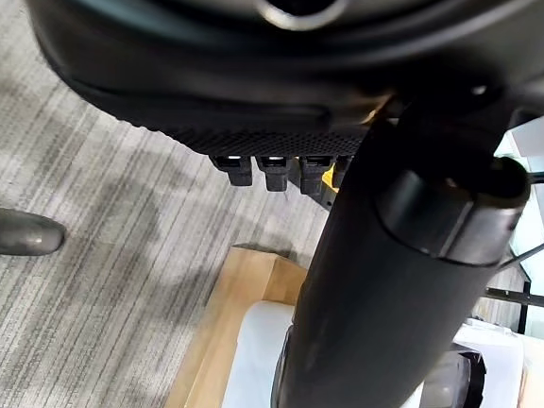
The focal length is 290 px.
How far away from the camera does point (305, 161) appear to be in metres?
0.153

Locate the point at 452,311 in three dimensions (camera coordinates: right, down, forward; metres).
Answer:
(0.043, 0.026, 0.063)

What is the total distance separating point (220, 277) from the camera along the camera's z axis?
61.2cm

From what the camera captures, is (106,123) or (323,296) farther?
(106,123)

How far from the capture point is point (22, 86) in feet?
1.482

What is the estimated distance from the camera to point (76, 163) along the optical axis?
48.5 centimetres

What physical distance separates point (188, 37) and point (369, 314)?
2.70 inches

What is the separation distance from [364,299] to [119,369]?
0.592 metres

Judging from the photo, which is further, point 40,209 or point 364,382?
point 40,209

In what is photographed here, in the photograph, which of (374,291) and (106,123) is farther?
(106,123)

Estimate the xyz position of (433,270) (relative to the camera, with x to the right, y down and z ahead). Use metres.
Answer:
(0.035, 0.014, 0.058)

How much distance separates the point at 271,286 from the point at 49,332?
0.354 m

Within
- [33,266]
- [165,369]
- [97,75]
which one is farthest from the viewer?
[165,369]

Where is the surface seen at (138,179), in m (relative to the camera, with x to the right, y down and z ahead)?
(-0.237, -0.042, 0.532)

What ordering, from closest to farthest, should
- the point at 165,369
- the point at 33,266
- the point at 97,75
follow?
the point at 97,75 → the point at 33,266 → the point at 165,369

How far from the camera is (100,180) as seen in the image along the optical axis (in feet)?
1.646

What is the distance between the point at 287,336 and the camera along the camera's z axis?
0.349ft

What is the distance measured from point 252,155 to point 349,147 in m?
0.037

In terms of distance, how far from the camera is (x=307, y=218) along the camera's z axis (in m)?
0.769

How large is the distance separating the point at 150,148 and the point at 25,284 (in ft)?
0.922

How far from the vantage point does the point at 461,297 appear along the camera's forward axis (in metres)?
0.062

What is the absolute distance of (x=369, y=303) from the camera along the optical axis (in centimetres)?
6.7

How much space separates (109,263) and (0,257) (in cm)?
13.7
